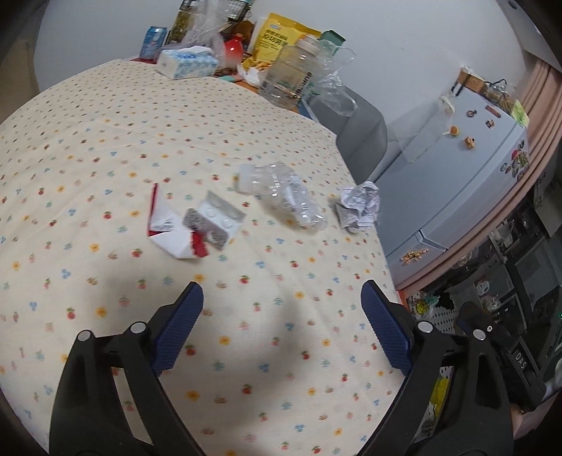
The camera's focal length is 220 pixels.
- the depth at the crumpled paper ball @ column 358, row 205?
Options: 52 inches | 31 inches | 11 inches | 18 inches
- 11 inches
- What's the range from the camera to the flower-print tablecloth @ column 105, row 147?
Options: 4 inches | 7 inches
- 7 inches
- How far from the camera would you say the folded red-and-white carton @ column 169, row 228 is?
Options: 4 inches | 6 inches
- 6 inches
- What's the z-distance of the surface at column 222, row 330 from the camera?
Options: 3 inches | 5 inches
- 5 inches
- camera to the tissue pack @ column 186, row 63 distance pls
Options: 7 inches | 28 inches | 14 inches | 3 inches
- 14 inches
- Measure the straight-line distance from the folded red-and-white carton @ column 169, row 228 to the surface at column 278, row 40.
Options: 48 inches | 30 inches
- 30 inches
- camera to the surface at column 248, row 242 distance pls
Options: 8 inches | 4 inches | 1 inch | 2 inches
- 8 inches
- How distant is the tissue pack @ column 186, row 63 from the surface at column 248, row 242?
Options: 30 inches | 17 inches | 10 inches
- 17 inches
